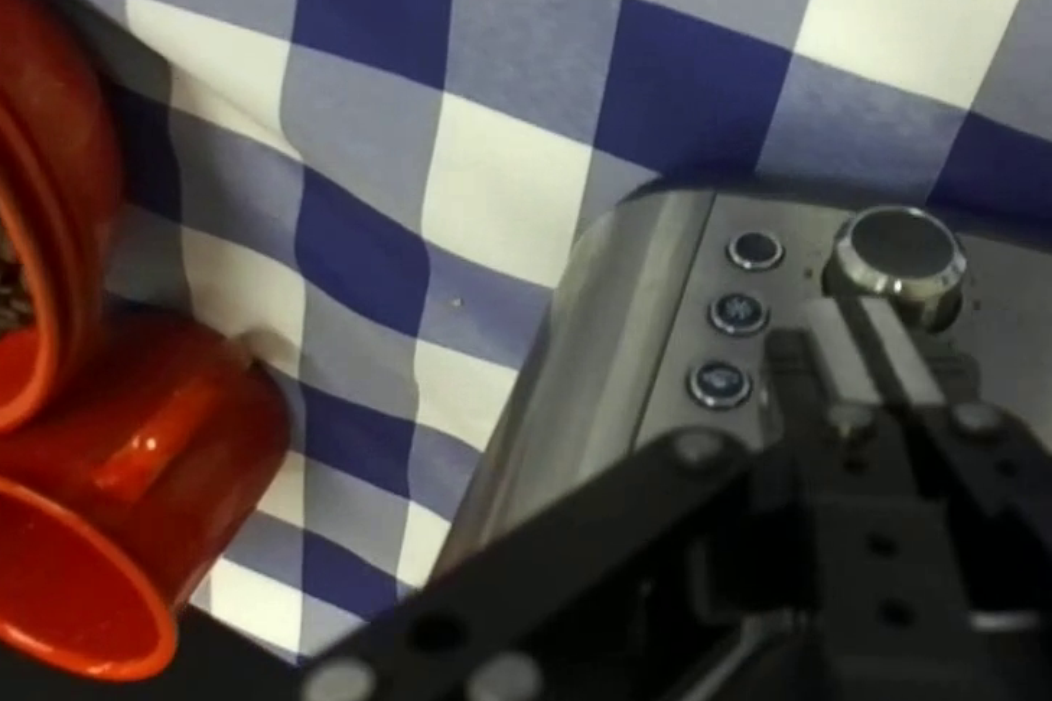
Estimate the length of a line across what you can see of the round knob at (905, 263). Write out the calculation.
True span ~ 2.5 cm
Edge pixels: (836, 237), (964, 286)
Span in the image = sqrt((964 - 836)**2 + (286 - 237)**2) = 137 px
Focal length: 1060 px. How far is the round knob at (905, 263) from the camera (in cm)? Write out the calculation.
Distance = focal length * true span / span in the image = 1060 * 2.5 / 137 = 19.3 cm
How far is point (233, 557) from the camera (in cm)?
42.5
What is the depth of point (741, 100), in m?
0.24
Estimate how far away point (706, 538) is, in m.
0.12
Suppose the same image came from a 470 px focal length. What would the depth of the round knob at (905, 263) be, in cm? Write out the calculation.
Distance = focal length * true span / span in the image = 470 * 2.5 / 137 = 8.6 cm
